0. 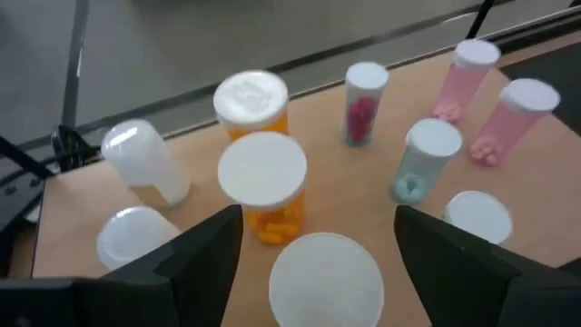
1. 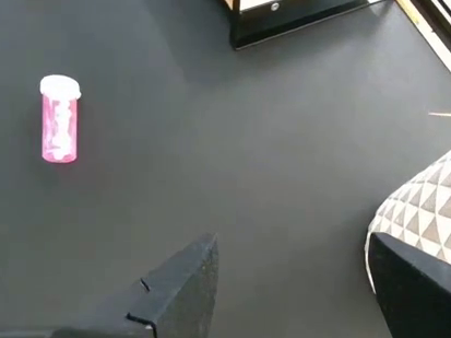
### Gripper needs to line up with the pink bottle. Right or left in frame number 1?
left

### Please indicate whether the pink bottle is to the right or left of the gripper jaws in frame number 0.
right

